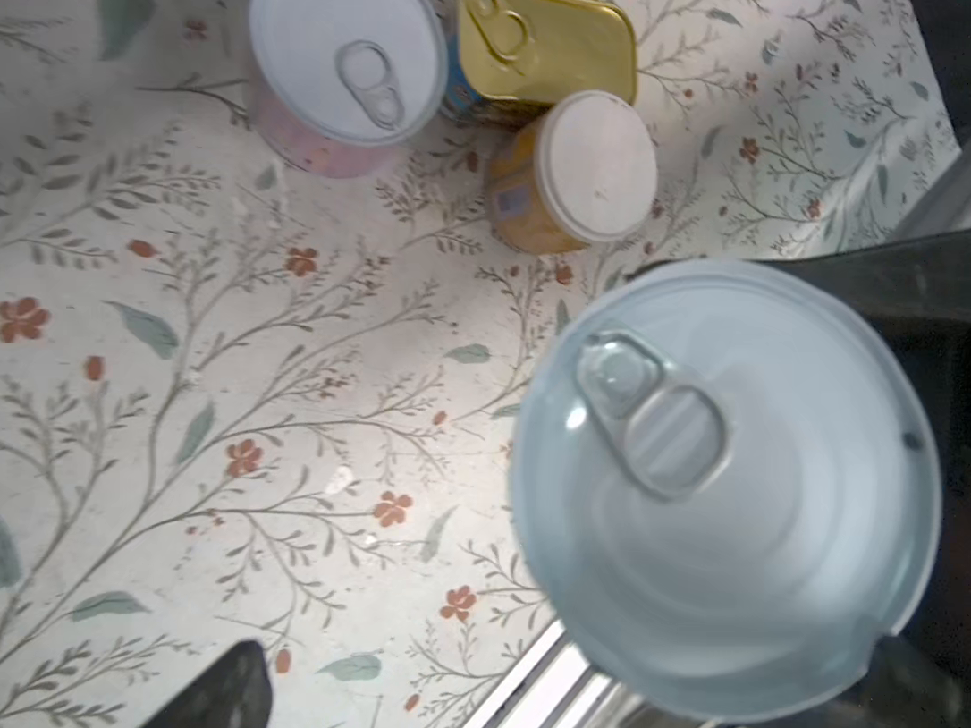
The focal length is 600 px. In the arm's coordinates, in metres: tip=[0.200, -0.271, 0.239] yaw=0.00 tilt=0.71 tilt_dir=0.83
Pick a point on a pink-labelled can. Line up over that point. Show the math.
Pink-labelled can: at (721, 482)
Going straight down, the gripper lands at: (318, 460)
Offset right in the image ≈ 0.033 m
Offset up in the image ≈ 0.025 m (measured in the arm's xy plane; from this camera angle, the point appears below the landing spot)
Image right, in the arm's axes = (cos(yaw), sin(yaw)) = (cos(0.00), sin(0.00)) = (1.000, 0.000)
Image up, in the arm's axes = (-sin(yaw), cos(yaw)) = (0.000, 1.000)
Move = offset right · image right + offset up · image up = 0.033 · (1.000, 0.000) + 0.025 · (0.000, 1.000) = (0.033, 0.025) m
New position = tip + move = (0.200, -0.271) + (0.033, 0.025) = (0.233, -0.246) m
Length of the move = √(0.033² + 0.025²) = 0.041 m
Lined up already (within 0.02 m)? 0.041 ≥ 0.02, so no
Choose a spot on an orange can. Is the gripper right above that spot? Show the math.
Orange can: at (574, 173)
Going straight down, the gripper lands at: (318, 460)
Offset right in the image ≈ 0.096 m
Offset up in the image ≈ 0.123 m
Image right, in the arm's axes = (cos(yaw), sin(yaw)) = (cos(0.00), sin(0.00)) = (1.000, 0.000)
Image up, in the arm's axes = (-sin(yaw), cos(yaw)) = (0.000, 1.000)
Move = offset right · image right + offset up · image up = 0.096 · (1.000, 0.000) + 0.123 · (0.000, 1.000) = (0.096, 0.123) m
New position = tip + move = (0.200, -0.271) + (0.096, 0.123) = (0.296, -0.148) m
Length of the move = √(0.096² + 0.123²) = 0.156 m
Lined up (within 0.02 m)? 0.156 ≥ 0.02, so no
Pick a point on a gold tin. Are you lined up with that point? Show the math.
Gold tin: at (547, 44)
Going straight down, the gripper lands at: (318, 460)
Offset right in the image ≈ 0.096 m
Offset up in the image ≈ 0.189 m
Image right, in the arm's axes = (cos(yaw), sin(yaw)) = (cos(0.00), sin(0.00)) = (1.000, 0.000)
Image up, in the arm's axes = (-sin(yaw), cos(yaw)) = (0.000, 1.000)
Move = offset right · image right + offset up · image up = 0.096 · (1.000, 0.000) + 0.189 · (0.000, 1.000) = (0.096, 0.189) m
New position = tip + move = (0.200, -0.271) + (0.096, 0.189) = (0.296, -0.082) m
Length of the move = √(0.096² + 0.189²) = 0.212 m
Lined up (within 0.02 m)? 0.212 ≥ 0.02, so no
